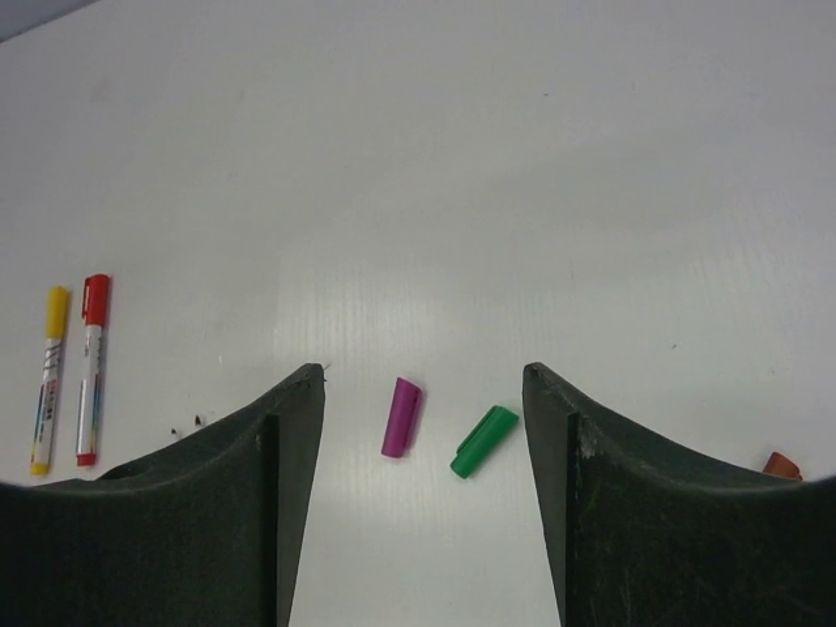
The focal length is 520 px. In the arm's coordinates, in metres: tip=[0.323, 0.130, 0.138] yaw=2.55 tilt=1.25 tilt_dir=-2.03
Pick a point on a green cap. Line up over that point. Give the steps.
Green cap: pixel (498, 423)
Where the gripper would land: (511, 422)
Gap right in the picture ≈ -0.007 m
Gap up in the picture ≈ -0.001 m
Picture right, in the arm's axes = (cos(yaw), sin(yaw)) = (cos(2.55), sin(2.55)) = (-0.830, 0.558)
Picture up, in the arm's axes = (-sin(yaw), cos(yaw)) = (-0.558, -0.830)
Move = gap right × picture right + gap up × picture up = -0.007 × (-0.830, 0.558) + (-0.001) × (-0.558, -0.830) = (0.006, -0.003) m
Target = tip + move = (0.323, 0.130) + (0.006, -0.003) = (0.329, 0.127) m
Length of the move = √(0.006² + (-0.003)²) = 0.007 m
Lined up before moving (within 0.02 m)? 0.007 < 0.02, so yes
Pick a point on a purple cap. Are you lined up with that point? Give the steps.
Purple cap: pixel (408, 395)
Where the gripper would land: (511, 422)
Gap right in the picture ≈ -0.054 m
Gap up in the picture ≈ 0.017 m
Picture right, in the arm's axes = (cos(yaw), sin(yaw)) = (cos(2.55), sin(2.55)) = (-0.830, 0.558)
Picture up, in the arm's axes = (-sin(yaw), cos(yaw)) = (-0.558, -0.830)
Move = gap right × picture right + gap up × picture up = -0.054 × (-0.830, 0.558) + 0.017 × (-0.558, -0.830) = (0.035, -0.044) m
Target = tip + move = (0.323, 0.130) + (0.035, -0.044) = (0.358, 0.086) m
Length of the move = √(0.035² + (-0.044)²) = 0.056 m
Lined up (within 0.02 m)? 0.056 ≥ 0.02, so no
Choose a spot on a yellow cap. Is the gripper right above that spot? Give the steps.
Yellow cap: pixel (59, 297)
Where the gripper would land: (511, 422)
Gap right in the picture ≈ -0.346 m
Gap up in the picture ≈ 0.111 m
Picture right, in the arm's axes = (cos(yaw), sin(yaw)) = (cos(2.55), sin(2.55)) = (-0.830, 0.558)
Picture up, in the arm's axes = (-sin(yaw), cos(yaw)) = (-0.558, -0.830)
Move = gap right × picture right + gap up × picture up = -0.346 × (-0.830, 0.558) + 0.111 × (-0.558, -0.830) = (0.225, -0.285) m
Target = tip + move = (0.323, 0.130) + (0.225, -0.285) = (0.548, -0.155) m
Length of the move = √(0.225² + (-0.285)²) = 0.363 m
Lined up (within 0.02 m)? 0.363 ≥ 0.02, so no
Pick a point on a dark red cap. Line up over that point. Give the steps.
Dark red cap: pixel (97, 286)
Where the gripper would land: (511, 422)
Gap right in the picture ≈ -0.304 m
Gap up in the picture ≈ 0.114 m
Picture right, in the arm's axes = (cos(yaw), sin(yaw)) = (cos(2.55), sin(2.55)) = (-0.830, 0.558)
Picture up, in the arm's axes = (-sin(yaw), cos(yaw)) = (-0.558, -0.830)
Move = gap right × picture right + gap up × picture up = -0.304 × (-0.830, 0.558) + 0.114 × (-0.558, -0.830) = (0.189, -0.264) m
Target = tip + move = (0.323, 0.130) + (0.189, -0.264) = (0.512, -0.134) m
Length of the move = √(0.189² + (-0.264)²) = 0.325 m
Lined up before moving (within 0.02 m)? 0.325 ≥ 0.02, so no
